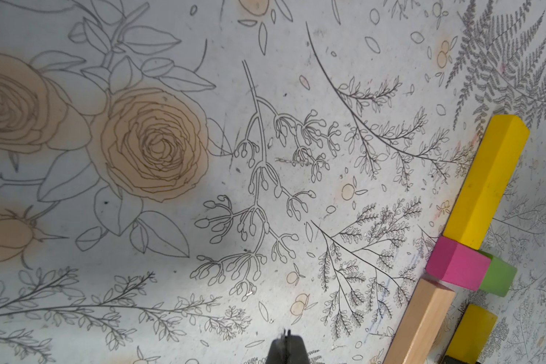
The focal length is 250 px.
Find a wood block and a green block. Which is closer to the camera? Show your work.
Wood block: pixel (431, 300), depth: about 19.3 cm
Green block: pixel (501, 272), depth: about 23.9 cm
Depths: 19.3 < 23.9
Closer to the camera: wood block
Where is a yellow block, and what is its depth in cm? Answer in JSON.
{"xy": [506, 135], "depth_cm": 17.6}
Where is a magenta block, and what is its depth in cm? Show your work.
Location: (458, 265)
Edge pixels: (449, 283), (466, 246)
Span in pixels = sqrt((466 - 449)^2 + (283 - 246)^2) = 41 px
True span: about 3.0 cm
Depth = focal length * true span / span in pixels = 250 * 3.0 / 41 = 18.3 cm
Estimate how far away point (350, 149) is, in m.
0.136
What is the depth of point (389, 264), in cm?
17.9
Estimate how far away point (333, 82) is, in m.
0.120
